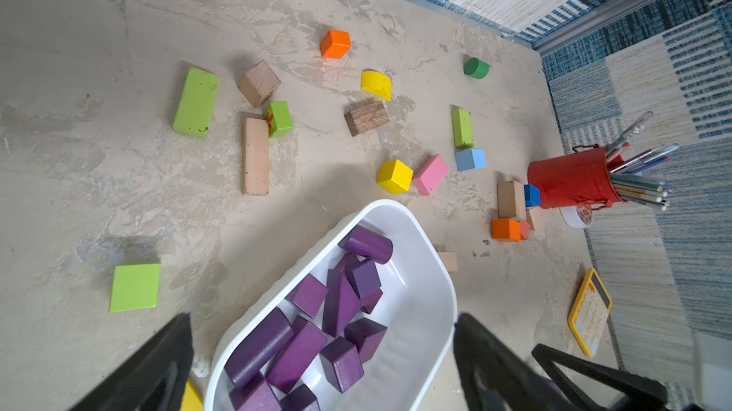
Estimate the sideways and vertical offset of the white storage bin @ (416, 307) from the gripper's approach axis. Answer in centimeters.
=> 11.0 cm right / 20.0 cm down
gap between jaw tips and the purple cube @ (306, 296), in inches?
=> About 6.9 in
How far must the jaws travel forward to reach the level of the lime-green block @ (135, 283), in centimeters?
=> About 8.3 cm
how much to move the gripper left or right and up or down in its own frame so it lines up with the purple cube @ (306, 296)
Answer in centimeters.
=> 1.7 cm left / 12.9 cm down
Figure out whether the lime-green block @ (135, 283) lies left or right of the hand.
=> Left
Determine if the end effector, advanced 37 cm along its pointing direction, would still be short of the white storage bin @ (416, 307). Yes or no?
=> No
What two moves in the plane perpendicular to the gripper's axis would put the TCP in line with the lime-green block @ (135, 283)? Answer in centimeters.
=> 13.8 cm left / 7.4 cm down
